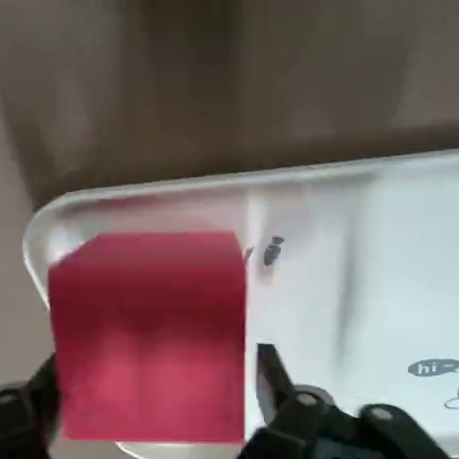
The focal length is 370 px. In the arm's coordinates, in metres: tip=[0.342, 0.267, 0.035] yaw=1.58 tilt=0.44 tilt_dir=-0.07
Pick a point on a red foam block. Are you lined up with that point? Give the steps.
Red foam block: pixel (149, 331)
Spot straight below the gripper: (169, 355)
Error right in the picture ~ -0.002 m
Error up in the picture ~ 0.043 m
Picture right, in the arm's axes = (cos(yaw), sin(yaw)) = (cos(1.58), sin(1.58)) = (-0.009, 1.000)
Picture up, in the arm's axes = (-sin(yaw), cos(yaw)) = (-1.000, -0.009)
Move = error right * picture right + error up * picture up = -0.002 * (-0.009, 1.000) + 0.043 * (-1.000, -0.009) = (-0.043, -0.002) m
Target = tip + move = (0.342, 0.267) + (-0.043, -0.002) = (0.299, 0.265) m
Length of the move = sqrt((-0.043)**2 + (-0.002)**2) = 0.043 m
Lined up (within 0.02 m)? 0.043 >= 0.02, so no
